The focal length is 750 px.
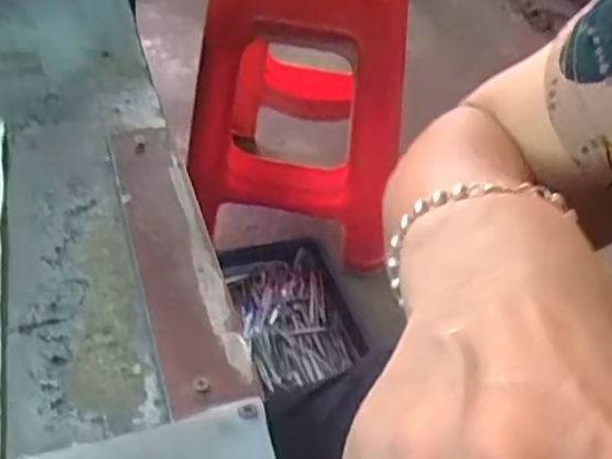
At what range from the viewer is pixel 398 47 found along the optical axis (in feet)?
3.751

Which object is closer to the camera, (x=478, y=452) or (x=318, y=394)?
(x=478, y=452)

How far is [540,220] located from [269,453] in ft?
0.440

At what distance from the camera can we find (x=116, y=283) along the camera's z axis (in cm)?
35.6

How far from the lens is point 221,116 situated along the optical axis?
1161 millimetres

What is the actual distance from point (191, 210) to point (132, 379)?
0.355ft

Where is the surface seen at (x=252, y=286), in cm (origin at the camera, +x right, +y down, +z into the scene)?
(-9.0, 9.6, 126.8)

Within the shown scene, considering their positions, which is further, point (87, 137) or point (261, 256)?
point (261, 256)

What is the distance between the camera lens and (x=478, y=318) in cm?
18.9

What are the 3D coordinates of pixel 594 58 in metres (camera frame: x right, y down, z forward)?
(0.117, -0.069, 0.298)

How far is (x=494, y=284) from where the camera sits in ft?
0.643

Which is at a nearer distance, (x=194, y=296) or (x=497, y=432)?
(x=497, y=432)

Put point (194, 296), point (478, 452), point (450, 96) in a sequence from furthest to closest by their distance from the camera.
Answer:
point (450, 96) → point (194, 296) → point (478, 452)

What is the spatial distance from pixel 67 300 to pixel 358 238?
987mm

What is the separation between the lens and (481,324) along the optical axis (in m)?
0.186

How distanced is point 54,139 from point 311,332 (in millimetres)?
765

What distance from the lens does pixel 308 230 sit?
1.315 metres

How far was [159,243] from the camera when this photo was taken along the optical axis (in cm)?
37.6

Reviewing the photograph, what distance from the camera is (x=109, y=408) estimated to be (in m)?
0.304

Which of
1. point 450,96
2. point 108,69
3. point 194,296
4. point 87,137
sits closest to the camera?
point 194,296

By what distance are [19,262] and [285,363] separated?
0.792m

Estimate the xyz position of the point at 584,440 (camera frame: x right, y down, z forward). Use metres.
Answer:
(0.056, 0.042, 0.151)

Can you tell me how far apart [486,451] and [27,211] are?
0.307 metres
